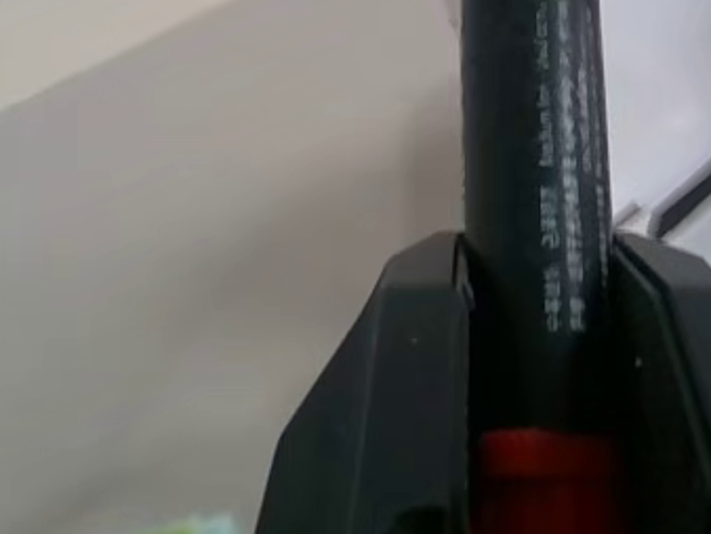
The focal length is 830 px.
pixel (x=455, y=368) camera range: 67 millimetres
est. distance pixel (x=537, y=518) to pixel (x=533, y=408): 10 millimetres
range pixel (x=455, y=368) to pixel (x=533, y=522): 20 millimetres
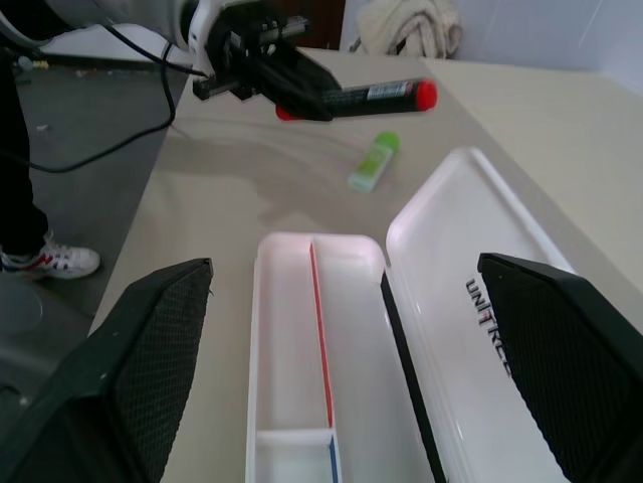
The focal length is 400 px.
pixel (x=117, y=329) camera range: 63 millimetres
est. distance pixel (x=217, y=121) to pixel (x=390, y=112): 238 millimetres
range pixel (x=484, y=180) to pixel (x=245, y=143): 258 millimetres
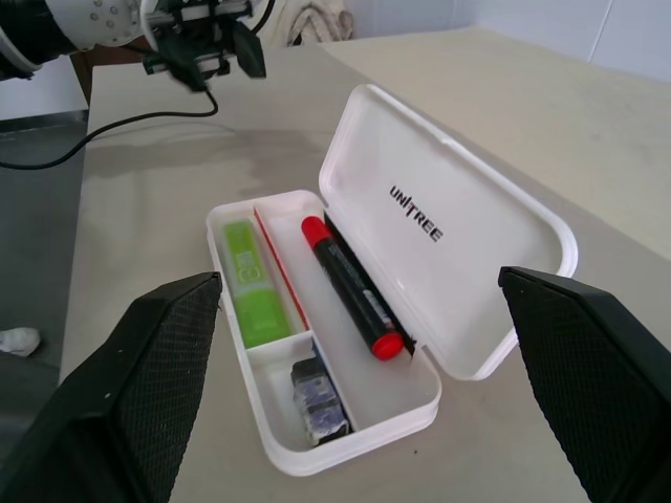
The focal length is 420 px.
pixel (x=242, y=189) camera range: 363 millimetres
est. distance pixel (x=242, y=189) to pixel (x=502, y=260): 244 millimetres
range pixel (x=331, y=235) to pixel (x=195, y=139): 233 millimetres
